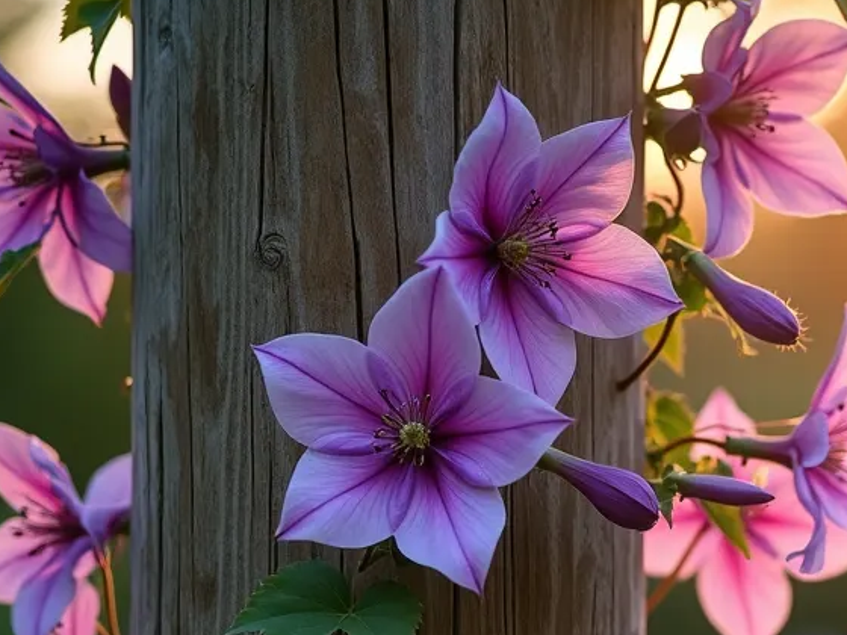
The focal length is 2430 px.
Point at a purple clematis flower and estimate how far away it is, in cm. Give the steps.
Position in the image: (404, 434)
Opposite edges: (327, 336), (492, 561)
Apparent size = sqrt((492 - 327)^2 + (561 - 336)^2) = 279 px
Real size: about 6.9 cm
Depth = focal length * real size / apparent size = 2430 * 6.9 / 279 = 60.1 cm
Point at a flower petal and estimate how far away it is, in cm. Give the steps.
Position in the image: (493, 165)
Opposite edges: (474, 230), (515, 97)
Apparent size = sqrt((515 - 474)^2 + (230 - 97)^2) = 139 px
Real size: about 3.5 cm
Depth = focal length * real size / apparent size = 2430 * 3.5 / 139 = 61.2 cm
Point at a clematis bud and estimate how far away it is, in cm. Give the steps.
Position in the image: (747, 303)
Opposite edges: (684, 256), (797, 342)
Apparent size = sqrt((797 - 684)^2 + (342 - 256)^2) = 142 px
Real size: about 4.0 cm
Depth = focal length * real size / apparent size = 2430 * 4.0 / 142 = 68.5 cm
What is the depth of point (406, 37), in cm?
64.1
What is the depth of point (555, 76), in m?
0.657
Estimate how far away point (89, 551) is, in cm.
71.6
